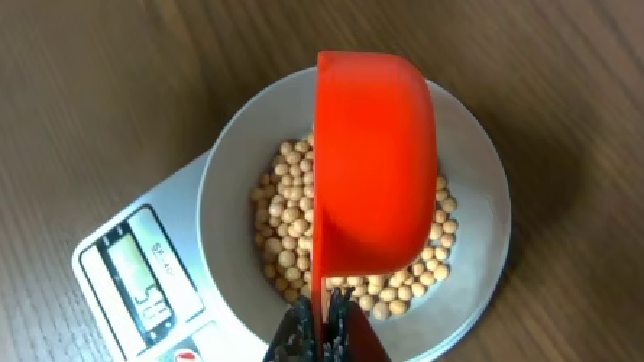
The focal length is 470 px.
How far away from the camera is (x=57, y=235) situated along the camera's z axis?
0.285 metres

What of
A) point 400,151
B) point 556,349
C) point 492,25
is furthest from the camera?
point 492,25

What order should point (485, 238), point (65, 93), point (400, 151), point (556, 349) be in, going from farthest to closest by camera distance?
point (65, 93)
point (556, 349)
point (485, 238)
point (400, 151)

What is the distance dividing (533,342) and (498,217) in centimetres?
10.4

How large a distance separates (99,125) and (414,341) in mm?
234

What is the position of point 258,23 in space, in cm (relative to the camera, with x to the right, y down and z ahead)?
(-4.1, -10.0, 29.7)

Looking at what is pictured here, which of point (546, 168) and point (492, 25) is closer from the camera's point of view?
point (546, 168)

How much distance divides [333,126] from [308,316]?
3.7 cm

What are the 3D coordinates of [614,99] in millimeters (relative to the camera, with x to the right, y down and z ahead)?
(160, -45, 260)

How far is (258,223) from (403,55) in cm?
13.6

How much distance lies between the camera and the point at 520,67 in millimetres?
270

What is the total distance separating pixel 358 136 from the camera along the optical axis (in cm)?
9.3

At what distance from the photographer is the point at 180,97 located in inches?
11.53

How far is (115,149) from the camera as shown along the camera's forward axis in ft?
0.956

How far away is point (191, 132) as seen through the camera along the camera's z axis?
28.7cm

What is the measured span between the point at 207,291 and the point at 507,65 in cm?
20.9

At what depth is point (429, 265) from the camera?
0.210 meters

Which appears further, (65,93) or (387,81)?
(65,93)

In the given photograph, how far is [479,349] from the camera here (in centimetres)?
24.3

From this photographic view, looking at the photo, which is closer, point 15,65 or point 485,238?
point 485,238

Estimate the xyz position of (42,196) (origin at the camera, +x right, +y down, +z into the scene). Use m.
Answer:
(-0.177, 0.010, 0.291)

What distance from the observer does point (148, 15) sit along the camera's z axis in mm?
309

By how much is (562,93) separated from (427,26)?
8.5 centimetres
